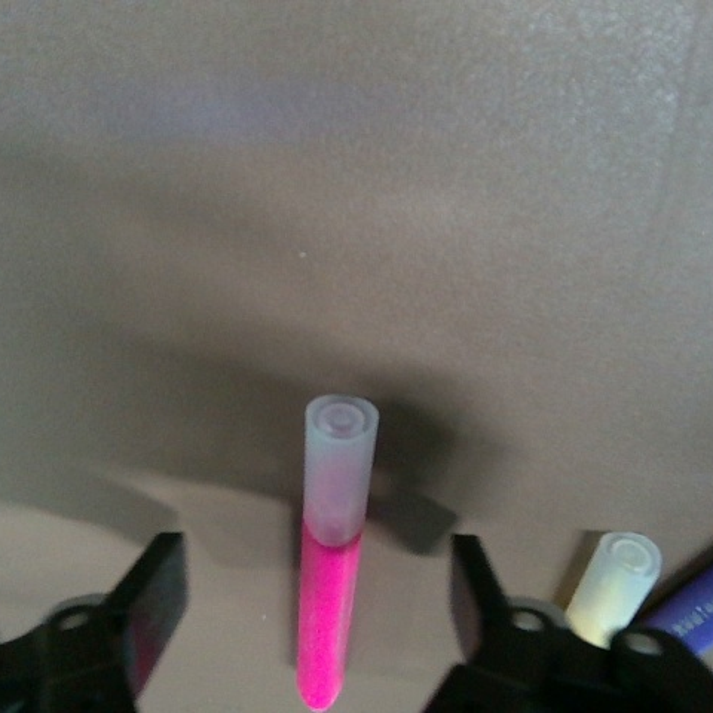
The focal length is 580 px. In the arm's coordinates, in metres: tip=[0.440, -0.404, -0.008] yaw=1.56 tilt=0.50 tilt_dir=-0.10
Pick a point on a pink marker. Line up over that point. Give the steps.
Pink marker: pixel (329, 609)
Spot straight below the gripper: (316, 580)
Gap right in the picture ≈ 0.004 m
Gap up in the picture ≈ -0.005 m
Picture right, in the arm's axes = (cos(yaw), sin(yaw)) = (cos(1.56), sin(1.56)) = (0.011, 1.000)
Picture up, in the arm's axes = (-sin(yaw), cos(yaw)) = (-1.000, 0.011)
Move = gap right × picture right + gap up × picture up = 0.004 × (0.011, 1.000) + (-0.005) × (-1.000, 0.011) = (0.005, 0.004) m
Target = tip + move = (0.440, -0.404) + (0.005, 0.004) = (0.445, -0.400) m
Distance to move = √(0.005² + 0.004²) = 0.006 m
Already lined up (within 0.02 m)? 0.006 < 0.02, so yes
